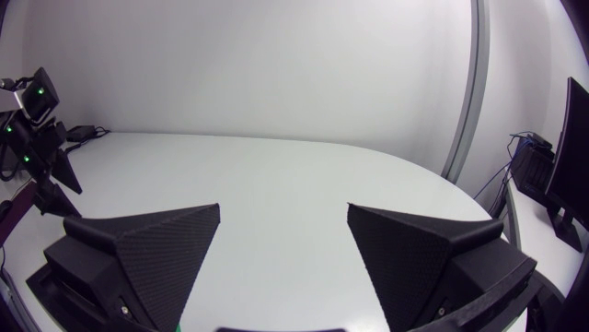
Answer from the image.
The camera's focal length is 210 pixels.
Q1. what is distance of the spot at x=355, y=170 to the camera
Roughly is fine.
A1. Looks like 23 in.

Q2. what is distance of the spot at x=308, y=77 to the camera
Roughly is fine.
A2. Looks like 27 in.

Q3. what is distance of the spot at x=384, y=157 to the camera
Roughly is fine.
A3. Looks like 27 in.

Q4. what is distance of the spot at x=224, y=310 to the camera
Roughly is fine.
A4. Looks like 9 in.

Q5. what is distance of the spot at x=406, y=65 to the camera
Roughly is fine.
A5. Looks like 25 in.

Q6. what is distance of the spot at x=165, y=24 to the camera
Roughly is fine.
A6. Looks like 23 in.

